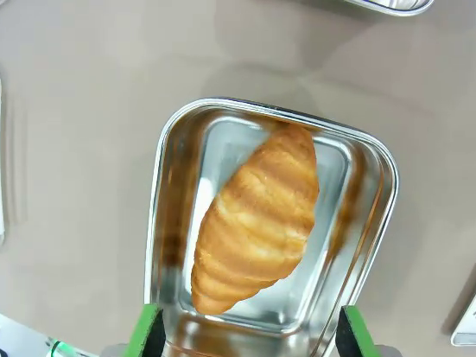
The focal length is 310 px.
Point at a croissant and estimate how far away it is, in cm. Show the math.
Location: (257, 220)
Edges: (210, 205), (308, 238)
Size in pixels = √((308 - 210)² + (238 - 205)²) = 103 px
Physical size ≈ 6.3 cm
Depth = focal length × physical size / size in pixels = 310 × 6.3 / 103 = 19.0 cm
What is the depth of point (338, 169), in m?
0.203
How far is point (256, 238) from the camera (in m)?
0.178
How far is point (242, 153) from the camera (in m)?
0.201
